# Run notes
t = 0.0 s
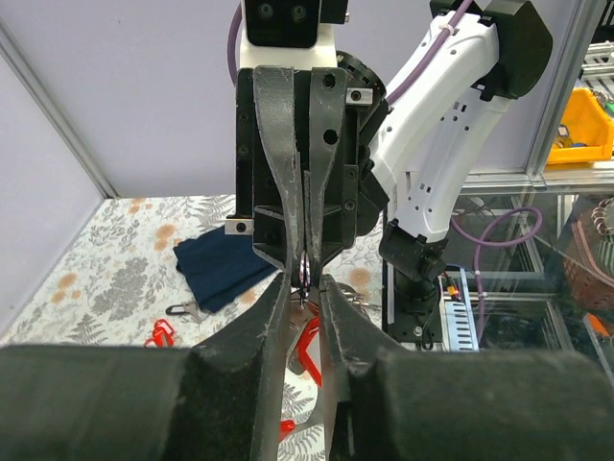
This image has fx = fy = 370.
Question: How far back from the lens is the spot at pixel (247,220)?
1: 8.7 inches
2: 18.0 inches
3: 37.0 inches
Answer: 1

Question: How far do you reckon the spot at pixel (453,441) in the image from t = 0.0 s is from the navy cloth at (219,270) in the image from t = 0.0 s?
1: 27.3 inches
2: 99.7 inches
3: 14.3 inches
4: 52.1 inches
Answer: 1

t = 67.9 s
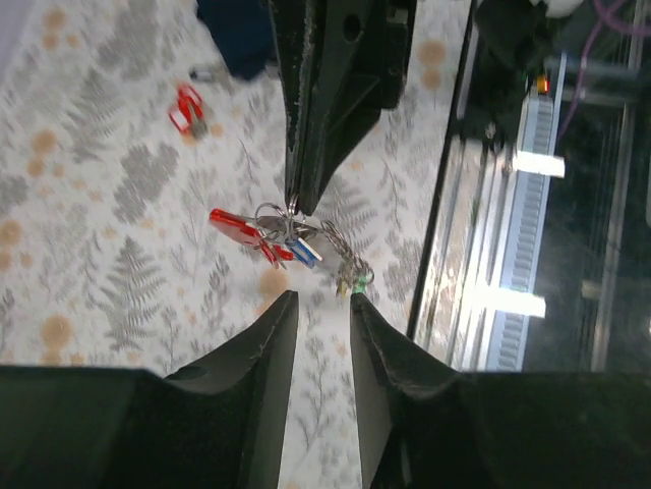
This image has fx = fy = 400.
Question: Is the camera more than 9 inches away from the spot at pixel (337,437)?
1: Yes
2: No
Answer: 1

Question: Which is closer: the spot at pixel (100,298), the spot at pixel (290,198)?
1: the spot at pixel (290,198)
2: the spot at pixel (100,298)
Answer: 1

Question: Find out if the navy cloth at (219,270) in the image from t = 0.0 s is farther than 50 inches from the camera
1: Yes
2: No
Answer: 2

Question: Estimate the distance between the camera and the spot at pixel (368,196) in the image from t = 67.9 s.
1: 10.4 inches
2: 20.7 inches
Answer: 2

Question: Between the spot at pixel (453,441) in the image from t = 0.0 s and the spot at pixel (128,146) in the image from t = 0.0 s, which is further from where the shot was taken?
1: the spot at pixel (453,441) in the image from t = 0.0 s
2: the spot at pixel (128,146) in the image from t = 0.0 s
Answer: 2

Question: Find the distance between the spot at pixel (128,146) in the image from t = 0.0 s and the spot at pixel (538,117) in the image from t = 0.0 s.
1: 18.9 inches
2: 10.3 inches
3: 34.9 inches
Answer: 3

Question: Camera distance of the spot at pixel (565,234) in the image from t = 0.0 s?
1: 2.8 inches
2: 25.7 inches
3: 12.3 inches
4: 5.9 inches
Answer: 2

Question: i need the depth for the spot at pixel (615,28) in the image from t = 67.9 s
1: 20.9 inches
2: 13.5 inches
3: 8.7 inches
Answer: 1

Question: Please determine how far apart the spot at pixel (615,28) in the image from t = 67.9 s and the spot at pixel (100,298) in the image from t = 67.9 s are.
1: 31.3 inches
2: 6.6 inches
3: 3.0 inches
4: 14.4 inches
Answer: 1

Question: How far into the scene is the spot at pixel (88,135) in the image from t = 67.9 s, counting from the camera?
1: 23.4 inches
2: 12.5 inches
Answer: 1

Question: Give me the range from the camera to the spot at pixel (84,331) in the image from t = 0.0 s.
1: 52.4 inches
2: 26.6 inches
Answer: 2

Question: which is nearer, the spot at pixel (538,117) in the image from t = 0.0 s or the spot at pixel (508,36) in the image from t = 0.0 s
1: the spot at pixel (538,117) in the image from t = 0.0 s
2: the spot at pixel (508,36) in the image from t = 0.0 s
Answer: 2

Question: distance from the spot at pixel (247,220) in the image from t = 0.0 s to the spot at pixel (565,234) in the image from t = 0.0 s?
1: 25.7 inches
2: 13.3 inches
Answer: 1

